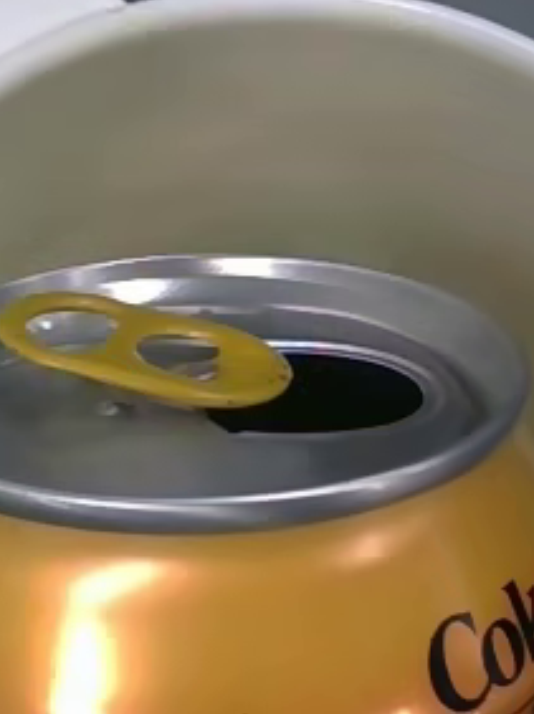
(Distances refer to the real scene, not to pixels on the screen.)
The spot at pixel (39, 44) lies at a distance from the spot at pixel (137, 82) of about 0.9 inches.
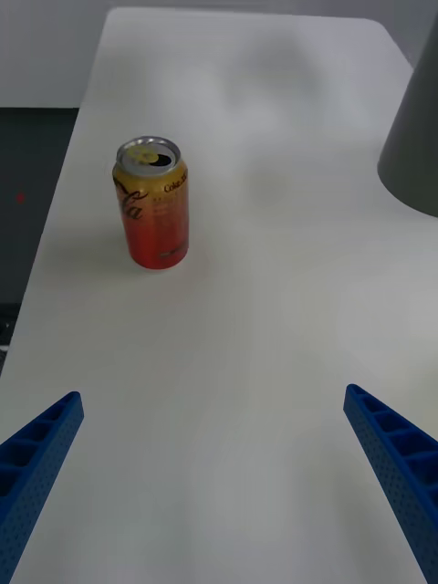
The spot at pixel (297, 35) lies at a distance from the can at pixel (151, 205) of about 28.1 inches.
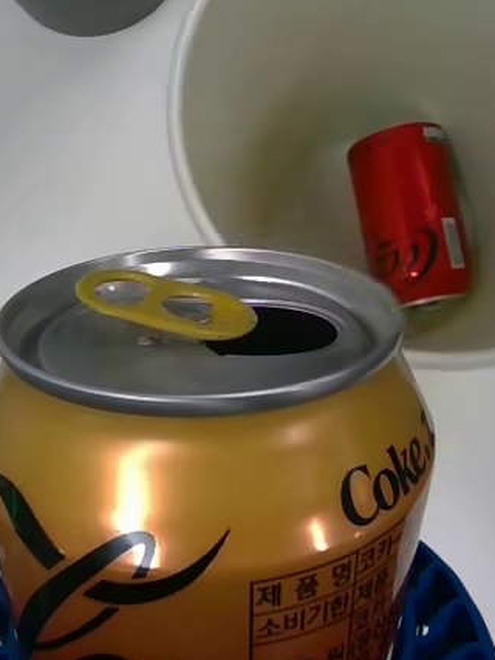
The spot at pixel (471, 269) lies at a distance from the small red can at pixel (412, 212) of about 2.1 inches.
